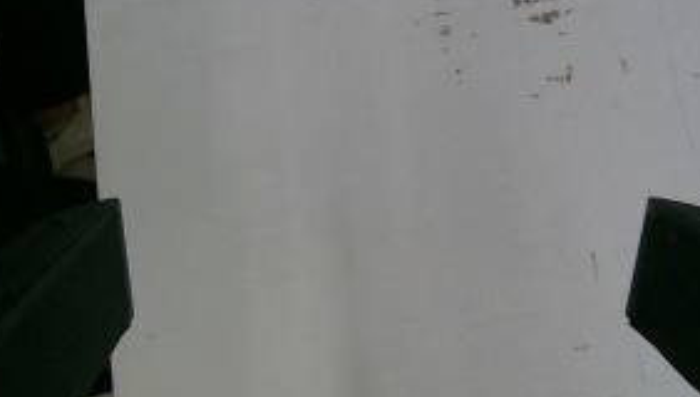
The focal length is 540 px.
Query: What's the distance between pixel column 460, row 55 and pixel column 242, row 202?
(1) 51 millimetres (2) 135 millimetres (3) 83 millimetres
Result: 2
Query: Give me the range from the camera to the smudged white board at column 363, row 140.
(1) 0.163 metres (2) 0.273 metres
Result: 2
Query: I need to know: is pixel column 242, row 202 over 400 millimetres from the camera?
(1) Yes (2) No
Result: 2
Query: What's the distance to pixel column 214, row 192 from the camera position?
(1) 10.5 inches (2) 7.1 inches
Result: 1
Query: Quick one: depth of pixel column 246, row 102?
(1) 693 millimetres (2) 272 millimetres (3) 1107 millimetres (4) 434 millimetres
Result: 2
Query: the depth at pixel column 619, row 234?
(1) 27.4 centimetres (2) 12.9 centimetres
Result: 1
